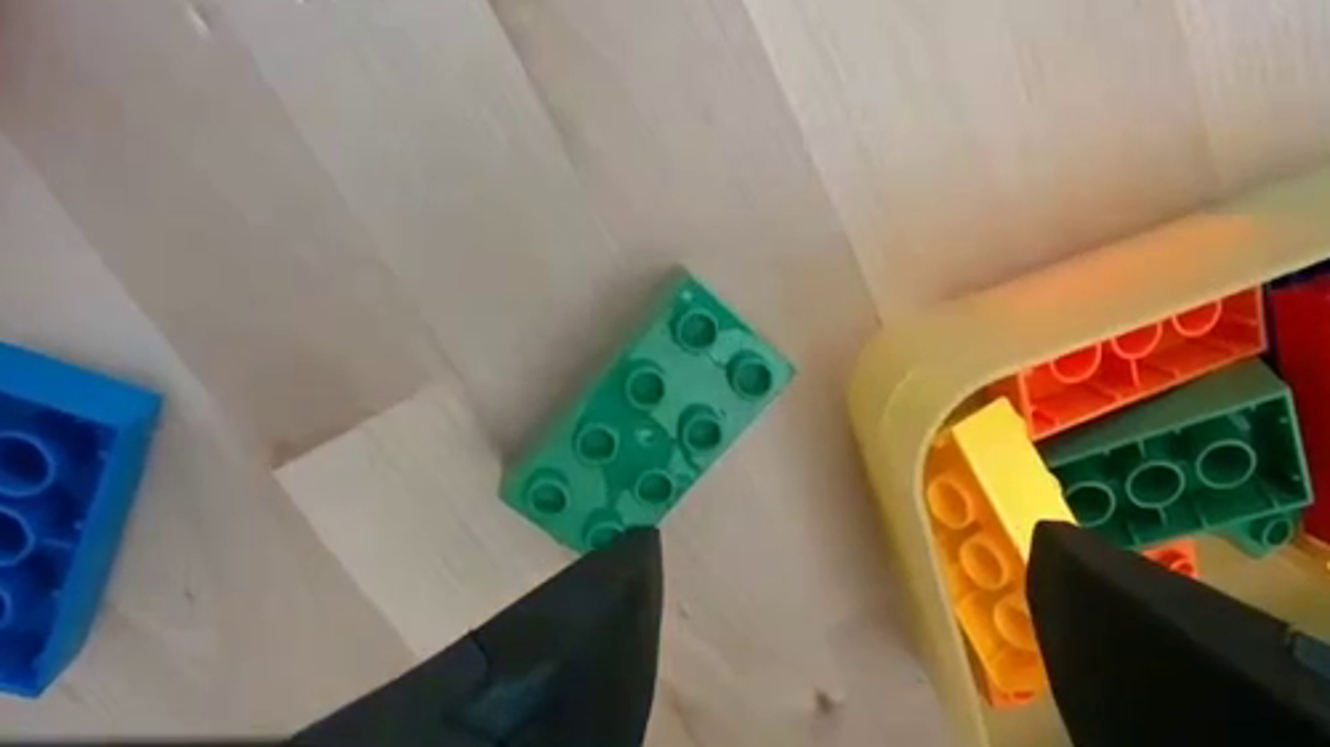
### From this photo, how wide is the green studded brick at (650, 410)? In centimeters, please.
3.3 centimeters

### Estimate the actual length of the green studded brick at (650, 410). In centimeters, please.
6.4 centimeters

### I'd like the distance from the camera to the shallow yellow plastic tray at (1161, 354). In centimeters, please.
21.2 centimeters

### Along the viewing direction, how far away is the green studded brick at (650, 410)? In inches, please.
7.3 inches

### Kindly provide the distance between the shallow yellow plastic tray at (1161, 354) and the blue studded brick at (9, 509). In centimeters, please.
25.0 centimeters

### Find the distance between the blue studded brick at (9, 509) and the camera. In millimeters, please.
164 millimeters

